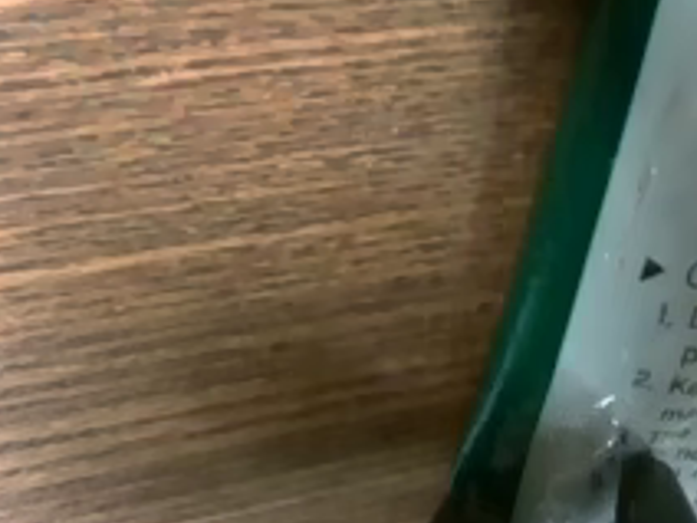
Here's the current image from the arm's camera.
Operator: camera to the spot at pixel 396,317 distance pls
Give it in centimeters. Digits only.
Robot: 8.8
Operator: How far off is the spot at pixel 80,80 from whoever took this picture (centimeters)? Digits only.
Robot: 7.3
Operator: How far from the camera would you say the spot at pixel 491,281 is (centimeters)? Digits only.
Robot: 8.7
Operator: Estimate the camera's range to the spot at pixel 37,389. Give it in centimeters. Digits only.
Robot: 8.5
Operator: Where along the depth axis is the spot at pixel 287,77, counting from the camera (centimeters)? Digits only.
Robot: 7.6
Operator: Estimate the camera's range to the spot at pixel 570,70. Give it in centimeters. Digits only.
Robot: 7.8
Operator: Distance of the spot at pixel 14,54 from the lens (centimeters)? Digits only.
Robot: 7.2
